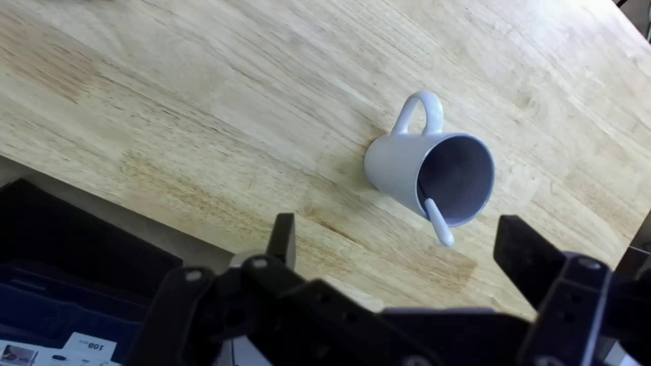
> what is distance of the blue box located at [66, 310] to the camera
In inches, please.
It's 22.4in away.
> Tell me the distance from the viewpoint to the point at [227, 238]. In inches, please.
16.0in from the camera.
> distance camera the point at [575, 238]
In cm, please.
Estimated at 57.1cm.
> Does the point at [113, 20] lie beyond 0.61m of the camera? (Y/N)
N
